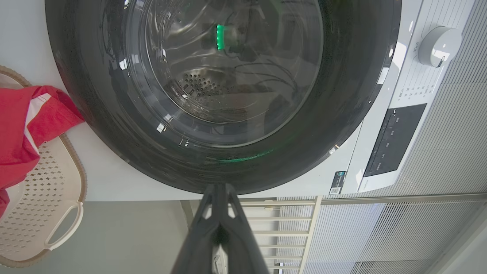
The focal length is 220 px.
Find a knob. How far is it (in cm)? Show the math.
Location: (440, 45)
Edges: (433, 66), (446, 27)
Size in pixels = sqrt((446 - 433)^2 + (66 - 27)^2) = 41 px
Real size: about 5.4 cm
Depth = focal length * real size / size in pixels = 220 * 5.4 / 41 = 29.0 cm
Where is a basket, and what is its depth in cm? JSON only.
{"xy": [13, 242], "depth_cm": 35.6}
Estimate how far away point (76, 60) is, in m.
0.302
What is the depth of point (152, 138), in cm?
38.0
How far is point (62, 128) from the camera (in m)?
0.373
